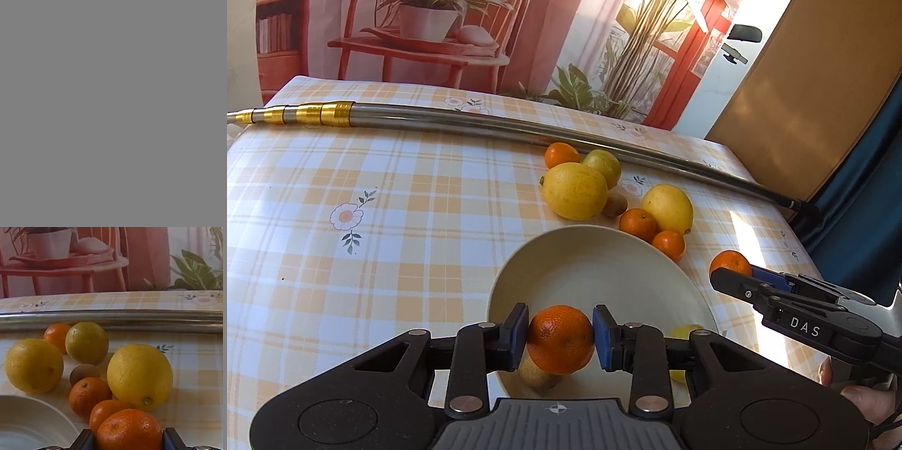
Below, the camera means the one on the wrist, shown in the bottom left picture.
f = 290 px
I wonder if the brown kiwi located at (84, 372) is further away from the camera than the point at (210, 410).
=> Yep.
Guess how far the point at (44, 282) is from the lens. (in centimeters) Number only.
=> 86.7
Estimate the distance between the camera and the greenish lemon located at (87, 342). (in centimeters) Number only.
=> 30.0
Okay, the point at (22, 420) versus the point at (14, 257): which one's closer to the camera?
=> point at (22, 420)
